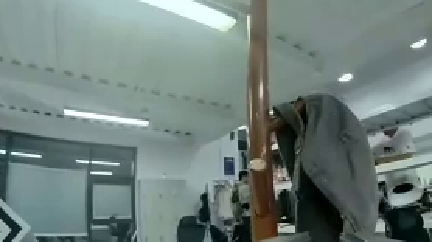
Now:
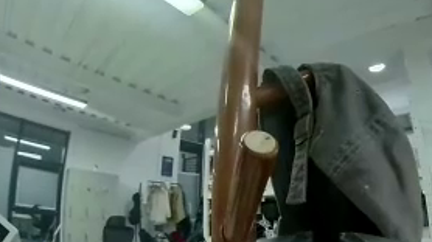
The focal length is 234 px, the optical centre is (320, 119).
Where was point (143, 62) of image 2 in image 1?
[193, 77]
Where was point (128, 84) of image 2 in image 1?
[182, 98]
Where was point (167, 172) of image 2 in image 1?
[229, 172]
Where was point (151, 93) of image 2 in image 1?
[204, 103]
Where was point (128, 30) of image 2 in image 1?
[173, 52]
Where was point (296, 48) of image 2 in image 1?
[331, 40]
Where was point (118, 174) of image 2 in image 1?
[186, 178]
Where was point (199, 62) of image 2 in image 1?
[243, 69]
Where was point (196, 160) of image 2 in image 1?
hidden
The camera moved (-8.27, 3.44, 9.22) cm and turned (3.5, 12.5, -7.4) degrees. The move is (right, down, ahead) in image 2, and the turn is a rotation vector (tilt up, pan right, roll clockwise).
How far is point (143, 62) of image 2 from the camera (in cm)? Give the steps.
In image 1: (193, 77)
Lens distortion: too large to triangulate
Depth ≈ 237.5 cm
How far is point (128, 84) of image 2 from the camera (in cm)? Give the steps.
In image 1: (182, 98)
Lens distortion: too large to triangulate
Depth ≈ 275.3 cm
